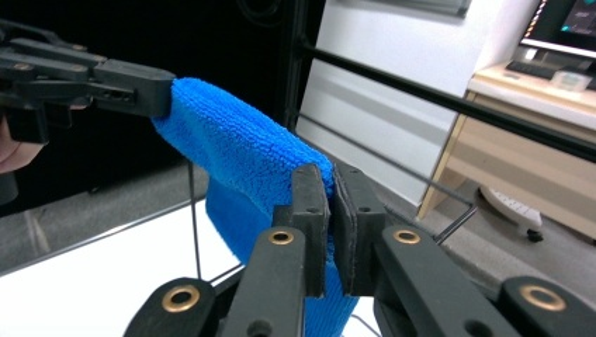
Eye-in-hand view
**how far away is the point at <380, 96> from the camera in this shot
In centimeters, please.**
146 cm

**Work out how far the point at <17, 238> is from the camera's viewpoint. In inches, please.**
46 in

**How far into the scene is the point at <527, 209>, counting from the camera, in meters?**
1.49 m

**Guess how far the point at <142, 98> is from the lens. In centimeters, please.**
18 cm

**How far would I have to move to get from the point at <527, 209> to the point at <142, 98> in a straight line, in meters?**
1.81 m

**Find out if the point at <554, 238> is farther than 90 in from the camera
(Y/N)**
N

